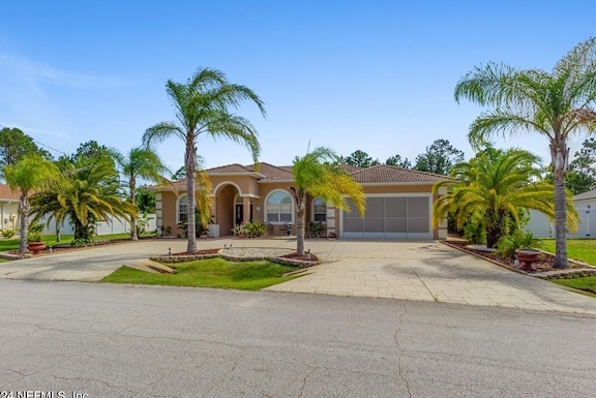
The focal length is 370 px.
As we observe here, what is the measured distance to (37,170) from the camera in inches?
621

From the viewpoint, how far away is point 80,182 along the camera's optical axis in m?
18.6

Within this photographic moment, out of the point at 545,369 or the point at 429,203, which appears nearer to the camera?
the point at 545,369

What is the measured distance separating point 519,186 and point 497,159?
1533 mm

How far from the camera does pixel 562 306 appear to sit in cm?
737

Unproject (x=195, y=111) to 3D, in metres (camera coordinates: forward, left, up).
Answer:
(14.23, 3.94, 3.37)

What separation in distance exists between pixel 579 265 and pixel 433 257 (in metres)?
4.67

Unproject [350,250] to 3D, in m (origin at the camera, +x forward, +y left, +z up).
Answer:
(16.98, -2.41, -2.38)

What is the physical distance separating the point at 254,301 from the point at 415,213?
1726cm

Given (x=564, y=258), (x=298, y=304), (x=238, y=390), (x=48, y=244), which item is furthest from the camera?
(x=48, y=244)

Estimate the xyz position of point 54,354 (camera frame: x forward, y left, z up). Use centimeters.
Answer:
(493, 318, -203)

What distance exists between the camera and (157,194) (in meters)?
26.6

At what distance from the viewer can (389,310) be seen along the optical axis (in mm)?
7084

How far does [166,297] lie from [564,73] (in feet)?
43.6

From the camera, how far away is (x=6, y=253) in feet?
52.9

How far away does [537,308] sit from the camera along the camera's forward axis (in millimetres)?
7239

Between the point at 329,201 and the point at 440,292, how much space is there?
262 inches

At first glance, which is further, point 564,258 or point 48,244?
point 48,244

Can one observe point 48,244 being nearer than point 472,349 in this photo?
No

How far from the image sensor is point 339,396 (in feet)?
12.1

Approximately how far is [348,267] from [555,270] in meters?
6.12

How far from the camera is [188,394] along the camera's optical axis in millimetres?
3773

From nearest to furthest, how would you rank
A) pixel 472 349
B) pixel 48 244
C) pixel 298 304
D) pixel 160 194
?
pixel 472 349
pixel 298 304
pixel 48 244
pixel 160 194
